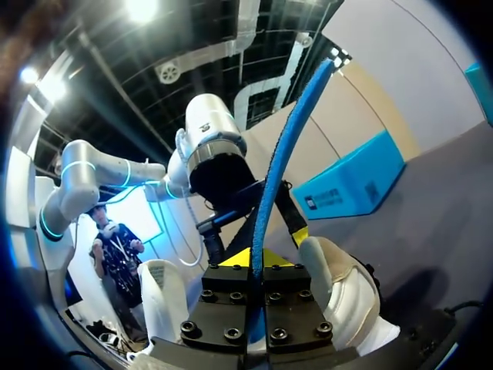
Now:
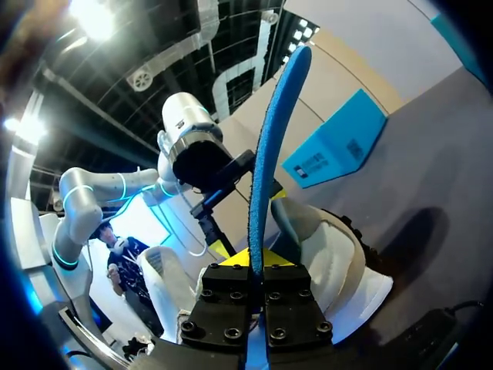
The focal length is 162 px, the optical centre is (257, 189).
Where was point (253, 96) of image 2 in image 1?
[272, 116]
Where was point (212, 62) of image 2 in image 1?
[240, 73]
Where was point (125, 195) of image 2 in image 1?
[127, 183]
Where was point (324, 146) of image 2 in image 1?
[342, 183]
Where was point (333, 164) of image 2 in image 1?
[348, 203]
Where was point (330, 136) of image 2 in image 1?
[351, 175]
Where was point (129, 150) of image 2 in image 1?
[141, 139]
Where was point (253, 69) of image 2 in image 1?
[277, 88]
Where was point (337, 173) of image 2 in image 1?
[351, 212]
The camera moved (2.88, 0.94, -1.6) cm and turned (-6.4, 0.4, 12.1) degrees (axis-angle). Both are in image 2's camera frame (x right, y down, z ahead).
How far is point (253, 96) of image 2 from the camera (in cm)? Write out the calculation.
In image 1: (272, 116)
Lens distortion: too large to triangulate
Depth by eye ~ 194.6 cm
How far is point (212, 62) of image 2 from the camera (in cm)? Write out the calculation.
In image 1: (240, 73)
Lens distortion: too large to triangulate
Depth by eye ~ 370.2 cm
